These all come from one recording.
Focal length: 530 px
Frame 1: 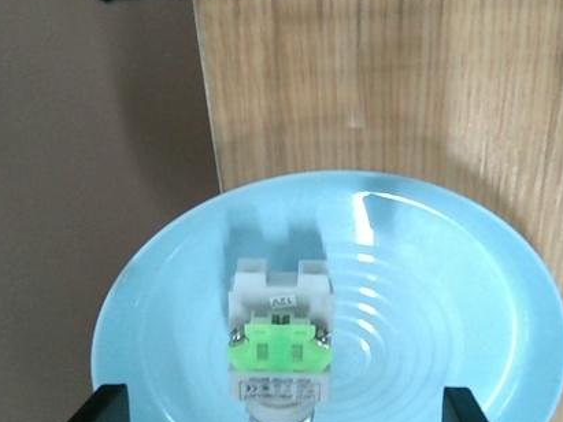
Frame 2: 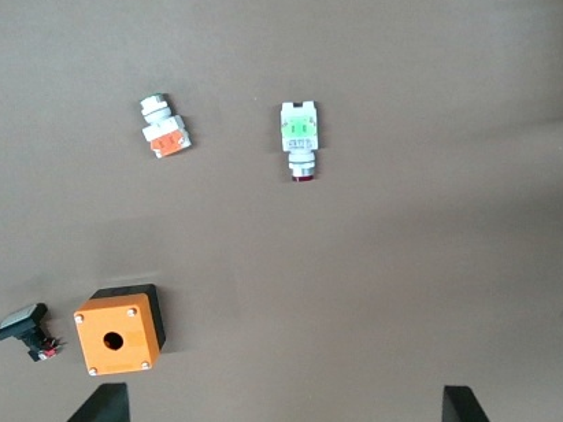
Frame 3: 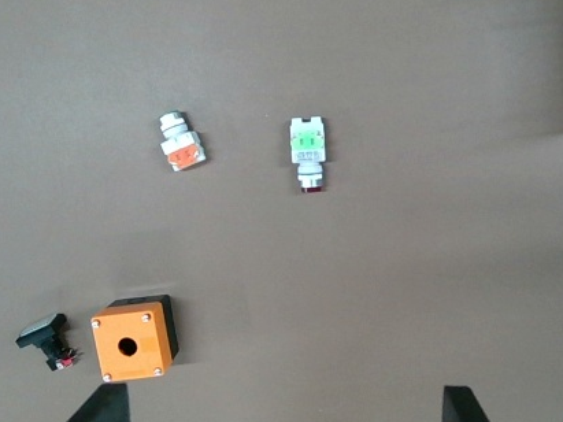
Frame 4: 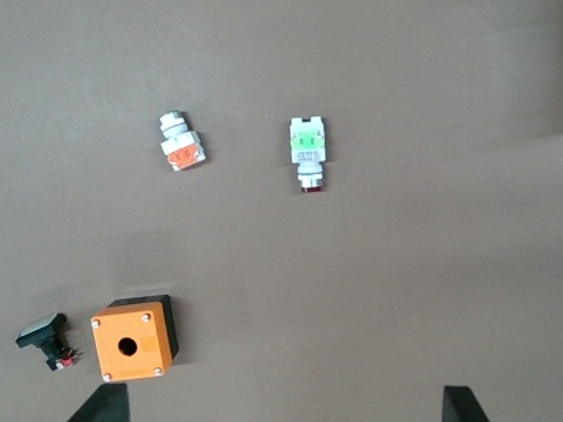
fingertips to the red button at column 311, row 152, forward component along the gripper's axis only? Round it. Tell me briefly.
The red button at column 311, row 152 is 43 centimeters ahead.
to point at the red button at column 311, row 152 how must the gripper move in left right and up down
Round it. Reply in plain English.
0 centimeters to the right and 9 centimeters up to line up with the red button at column 311, row 152.
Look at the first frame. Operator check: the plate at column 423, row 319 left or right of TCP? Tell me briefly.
Confirmed: right.
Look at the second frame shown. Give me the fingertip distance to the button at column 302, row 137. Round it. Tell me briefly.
The button at column 302, row 137 is 42 centimeters away.
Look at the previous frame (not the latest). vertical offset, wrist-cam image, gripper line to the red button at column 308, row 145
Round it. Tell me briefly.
Nudge it 10 centimeters up.
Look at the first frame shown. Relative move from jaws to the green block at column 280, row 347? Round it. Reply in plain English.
To get to the green block at column 280, row 347: 0 centimeters to the left, 2 centimeters up and 2 centimeters forward.
